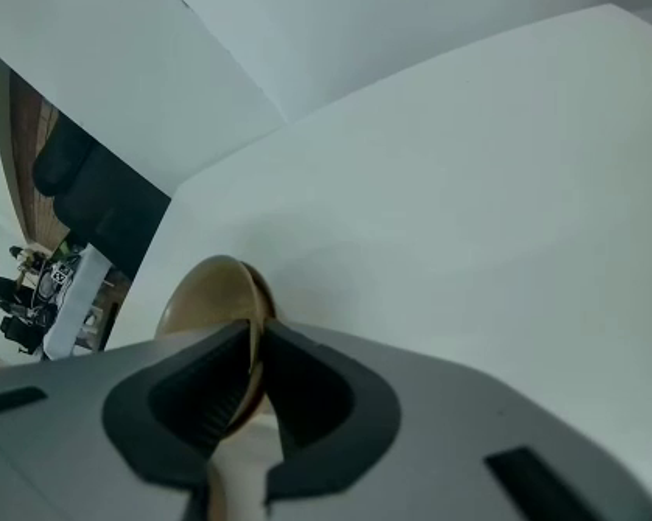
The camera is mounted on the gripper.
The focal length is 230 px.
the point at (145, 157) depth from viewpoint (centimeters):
35.9
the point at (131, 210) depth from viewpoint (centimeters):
54.1
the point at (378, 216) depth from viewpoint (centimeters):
17.7
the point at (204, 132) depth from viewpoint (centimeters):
31.0
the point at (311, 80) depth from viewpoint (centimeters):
24.7
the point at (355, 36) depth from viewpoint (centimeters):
20.1
